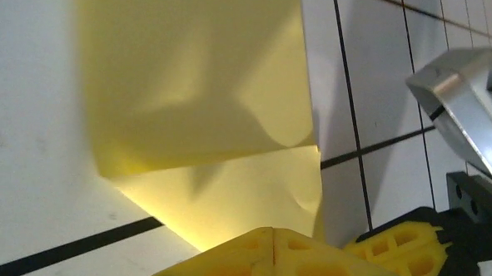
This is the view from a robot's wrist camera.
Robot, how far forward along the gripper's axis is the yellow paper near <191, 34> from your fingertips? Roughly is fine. about 5 centimeters
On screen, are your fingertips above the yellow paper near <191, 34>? no
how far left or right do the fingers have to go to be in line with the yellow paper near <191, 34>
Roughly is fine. 3 centimeters left
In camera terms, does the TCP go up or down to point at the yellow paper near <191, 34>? up
